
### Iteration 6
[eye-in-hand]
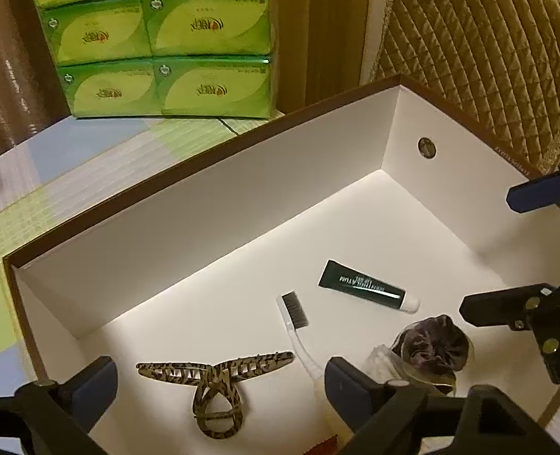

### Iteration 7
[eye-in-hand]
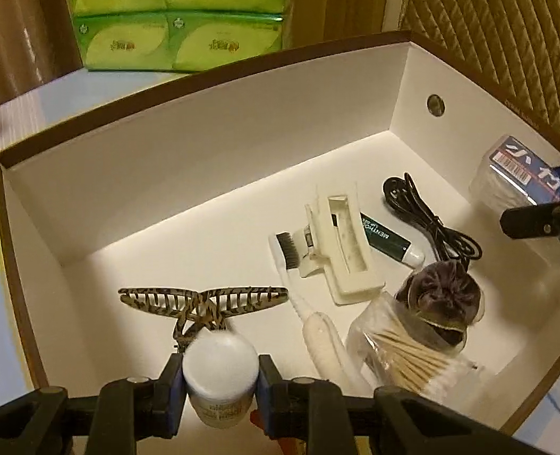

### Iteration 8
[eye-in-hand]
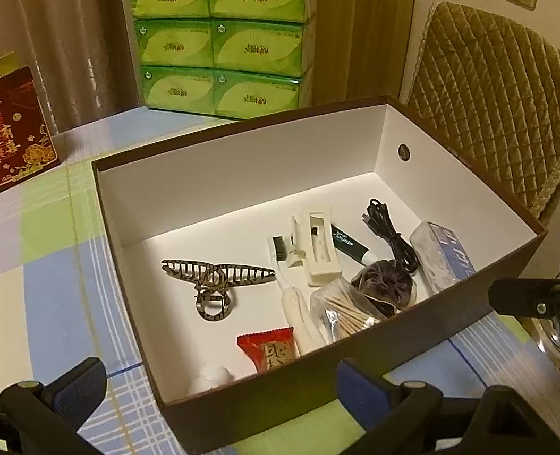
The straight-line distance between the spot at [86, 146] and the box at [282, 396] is 0.492 m.
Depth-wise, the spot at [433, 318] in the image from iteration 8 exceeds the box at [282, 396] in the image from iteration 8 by 0.036 m.
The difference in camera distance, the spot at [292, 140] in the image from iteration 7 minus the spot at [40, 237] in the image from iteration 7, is 0.090 m.
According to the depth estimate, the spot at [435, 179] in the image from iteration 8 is 0.415 m from the camera.
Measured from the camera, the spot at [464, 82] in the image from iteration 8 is 0.737 m away.
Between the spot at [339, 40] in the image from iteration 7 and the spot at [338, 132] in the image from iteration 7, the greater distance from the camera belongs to the spot at [338, 132] in the image from iteration 7.
